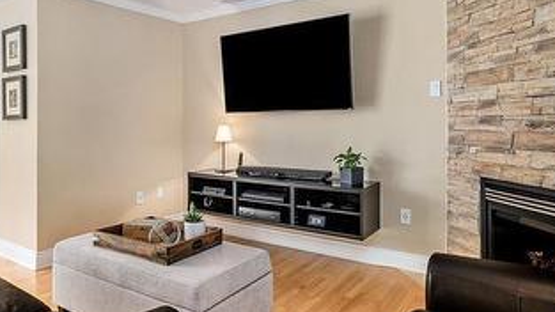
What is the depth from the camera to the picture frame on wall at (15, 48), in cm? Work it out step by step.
Opposite edges: (14, 25), (13, 71)
Actual size across the view ≈ 38.1 cm
Size in pixels = √((14 - 13)² + (71 - 25)²) = 46 px
Focal length ≈ 400 px
Depth = focal length × actual size / size in pixels = 400 × 38.1 / 46 = 331.3 cm
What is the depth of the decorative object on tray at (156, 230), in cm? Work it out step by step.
Opposite edges: (121, 227), (183, 232)
Actual size across the view ≈ 34.3 cm
Size in pixels = √((183 - 121)² + (232 - 227)²) = 62 px
Depth = focal length × actual size / size in pixels = 400 × 34.3 / 62 = 221.3 cm
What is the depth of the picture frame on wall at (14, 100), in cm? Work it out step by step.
Opposite edges: (14, 75), (14, 119)
Actual size across the view ≈ 36.2 cm
Size in pixels = 119 - 75 = 44 px
Depth = focal length × actual size / size in pixels = 400 × 36.2 / 44 = 329.1 cm
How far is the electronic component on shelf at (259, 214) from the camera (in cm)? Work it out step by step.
Opposite edges: (237, 211), (281, 216)
Actual size across the view ≈ 36.4 cm
Size in pixels = √((281 - 237)² + (216 - 211)²) = 44 px
Depth = focal length × actual size / size in pixels = 400 × 36.4 / 44 = 330.9 cm
